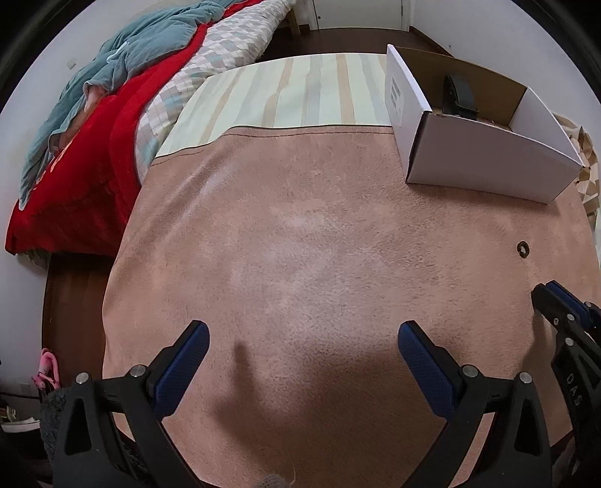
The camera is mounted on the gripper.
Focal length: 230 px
So how far away from us is the pink cloth at (319, 244) in this picture?
(a) 0.218 metres
(b) 0.149 metres
b
Figure out whether the surface at (236, 221) or the surface at (195, 339) is nearer the camera.
(a) the surface at (236, 221)
(b) the surface at (195, 339)
b
How far does the surface at (258, 267) lie from the point of view of this shot?
(a) 0.313 metres
(b) 0.451 metres
(c) 0.151 metres
(d) 0.217 metres
c
What is the distance between the pink cloth at (319, 244) and the surface at (258, 267), measured point to point?
(a) 0.043 metres
(b) 0.093 metres
a
distance camera the surface at (351, 92)
(a) 0.202 metres
(b) 0.339 metres
a
Out of the surface at (217, 97) and the surface at (289, 324), which is closer in?
(a) the surface at (217, 97)
(b) the surface at (289, 324)
b
From the camera, how far is the surface at (278, 74)?
(a) 0.115 metres
(b) 0.239 metres
b
